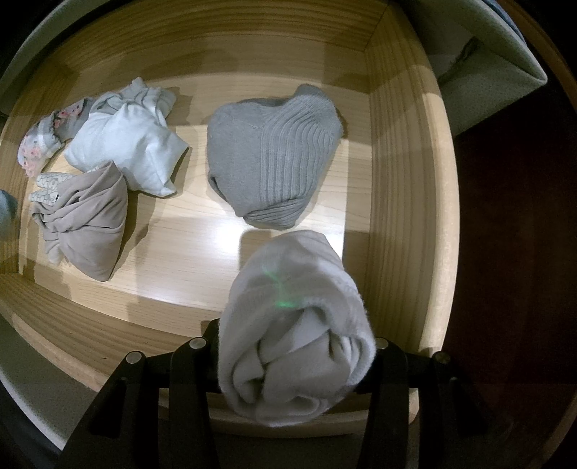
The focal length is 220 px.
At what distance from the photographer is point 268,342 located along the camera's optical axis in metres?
0.072

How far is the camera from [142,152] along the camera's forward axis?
0.400ft

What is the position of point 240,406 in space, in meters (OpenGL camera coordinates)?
(-0.017, -0.060, -0.067)

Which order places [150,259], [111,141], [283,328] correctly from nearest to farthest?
[283,328] < [111,141] < [150,259]

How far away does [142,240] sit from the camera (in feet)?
0.532

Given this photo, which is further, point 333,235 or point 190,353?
point 333,235

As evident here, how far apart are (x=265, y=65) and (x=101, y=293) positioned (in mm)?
279

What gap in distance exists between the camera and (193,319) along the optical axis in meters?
0.165

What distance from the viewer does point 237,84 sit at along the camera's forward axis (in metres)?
0.169

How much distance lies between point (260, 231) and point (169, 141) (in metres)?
0.098

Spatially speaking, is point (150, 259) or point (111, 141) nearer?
point (111, 141)

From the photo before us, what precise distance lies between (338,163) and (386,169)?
1.65 inches

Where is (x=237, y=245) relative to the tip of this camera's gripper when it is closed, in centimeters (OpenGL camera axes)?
(-3.8, 3.7, -3.9)

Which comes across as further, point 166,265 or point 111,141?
point 166,265

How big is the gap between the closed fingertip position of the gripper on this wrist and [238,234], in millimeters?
71

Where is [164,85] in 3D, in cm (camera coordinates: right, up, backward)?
(-12.7, 16.9, -16.3)

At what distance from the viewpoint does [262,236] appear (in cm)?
16.9

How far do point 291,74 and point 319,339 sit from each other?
0.226 metres

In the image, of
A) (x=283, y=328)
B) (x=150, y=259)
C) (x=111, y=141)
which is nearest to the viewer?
(x=283, y=328)

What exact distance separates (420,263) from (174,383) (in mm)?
122

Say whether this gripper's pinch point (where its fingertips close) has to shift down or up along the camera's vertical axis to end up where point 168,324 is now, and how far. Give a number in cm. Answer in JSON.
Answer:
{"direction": "down", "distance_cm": 3.0}

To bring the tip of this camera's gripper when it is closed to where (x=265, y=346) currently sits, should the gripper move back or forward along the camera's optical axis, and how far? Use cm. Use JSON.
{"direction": "back", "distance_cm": 5.8}

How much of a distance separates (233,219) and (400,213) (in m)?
0.120

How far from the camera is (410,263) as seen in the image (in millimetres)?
110

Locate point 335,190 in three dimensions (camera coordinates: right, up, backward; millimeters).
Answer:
(40, 45, -173)

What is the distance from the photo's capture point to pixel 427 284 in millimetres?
92

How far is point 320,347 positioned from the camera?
7.1 centimetres
